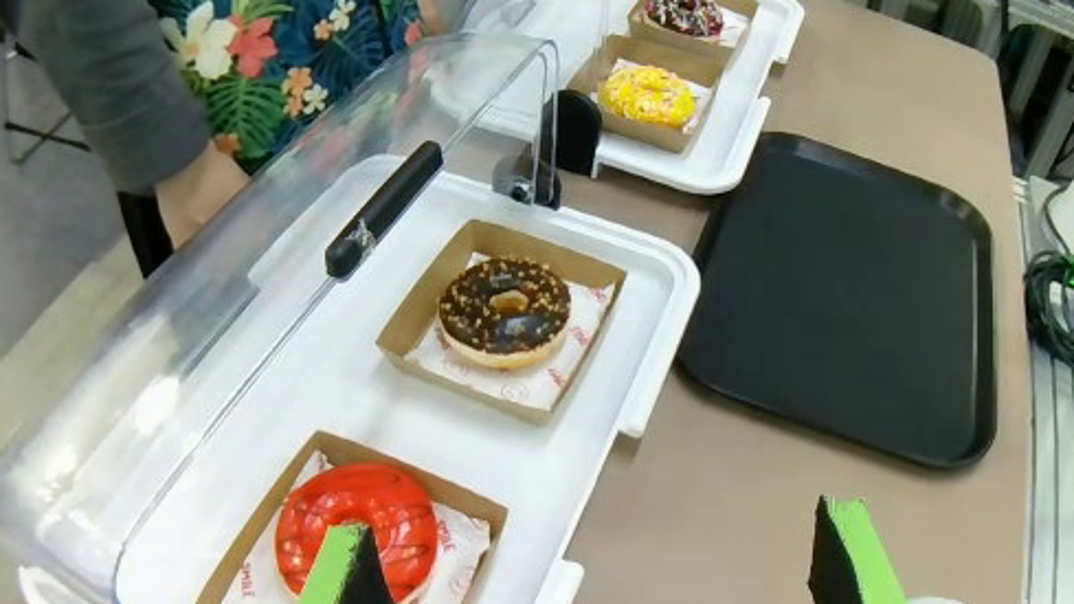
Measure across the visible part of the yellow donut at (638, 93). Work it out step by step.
Real size ≈ 8.9 cm
Edge pixels: (603, 86), (694, 102)
Size in the image = sqrt((694 - 603)^2 + (102 - 86)^2) = 92 px
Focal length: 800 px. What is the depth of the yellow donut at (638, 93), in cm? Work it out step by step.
Depth = focal length * real size / size in the image = 800 * 8.9 / 92 = 77.4 cm
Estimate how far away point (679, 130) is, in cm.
71.7
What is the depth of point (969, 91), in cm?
89.5
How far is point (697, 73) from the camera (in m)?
0.828
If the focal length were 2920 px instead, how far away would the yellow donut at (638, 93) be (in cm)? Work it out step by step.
Depth = focal length * real size / size in the image = 2920 * 8.9 / 92 = 282.5 cm
